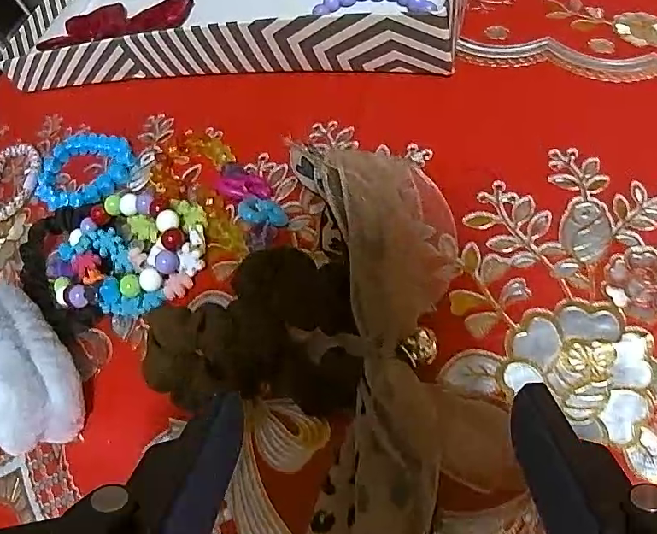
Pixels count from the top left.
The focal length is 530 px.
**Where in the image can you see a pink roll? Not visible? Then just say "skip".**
skip

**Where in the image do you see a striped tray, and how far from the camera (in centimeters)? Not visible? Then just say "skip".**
(237, 54), 25 cm

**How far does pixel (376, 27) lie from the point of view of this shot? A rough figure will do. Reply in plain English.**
It's 21 cm away.

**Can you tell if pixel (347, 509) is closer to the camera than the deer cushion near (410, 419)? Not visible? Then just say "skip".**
skip

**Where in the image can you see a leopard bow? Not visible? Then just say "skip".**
(364, 320)

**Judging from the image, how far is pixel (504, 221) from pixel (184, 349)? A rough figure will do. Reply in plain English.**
Around 12 cm, point to point.

